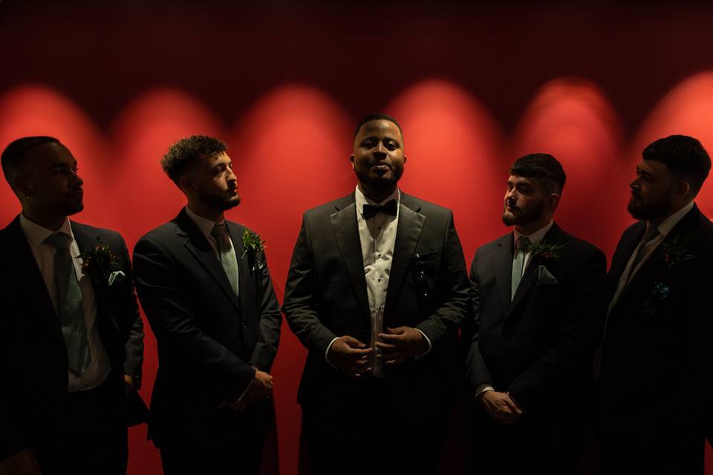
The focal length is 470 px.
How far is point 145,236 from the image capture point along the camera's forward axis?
2.60 m

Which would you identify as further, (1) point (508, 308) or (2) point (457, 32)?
(2) point (457, 32)

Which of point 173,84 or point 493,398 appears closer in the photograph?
point 493,398

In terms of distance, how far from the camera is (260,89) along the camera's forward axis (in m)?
3.36

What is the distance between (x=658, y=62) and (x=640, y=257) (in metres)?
1.61

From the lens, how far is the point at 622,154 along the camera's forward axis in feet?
11.1

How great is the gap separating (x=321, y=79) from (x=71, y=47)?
69.4 inches

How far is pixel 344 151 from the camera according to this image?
11.1ft

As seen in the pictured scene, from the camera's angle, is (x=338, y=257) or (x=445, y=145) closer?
(x=338, y=257)

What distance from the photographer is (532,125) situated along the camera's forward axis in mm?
3379

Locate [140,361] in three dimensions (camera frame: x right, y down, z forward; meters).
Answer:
(-1.26, 0.73, 2.77)

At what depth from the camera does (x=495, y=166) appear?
11.1ft

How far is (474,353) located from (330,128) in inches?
71.2

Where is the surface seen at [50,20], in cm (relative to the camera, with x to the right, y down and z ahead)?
(-214, -152, 333)

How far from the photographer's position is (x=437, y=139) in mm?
3379

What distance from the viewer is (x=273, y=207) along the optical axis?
11.1 feet

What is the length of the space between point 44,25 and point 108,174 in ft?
3.70

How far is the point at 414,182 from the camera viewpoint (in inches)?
134

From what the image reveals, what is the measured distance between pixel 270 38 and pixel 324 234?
155 centimetres

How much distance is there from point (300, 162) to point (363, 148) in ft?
2.29

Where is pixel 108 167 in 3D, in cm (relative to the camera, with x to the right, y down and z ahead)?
(-175, -50, 336)
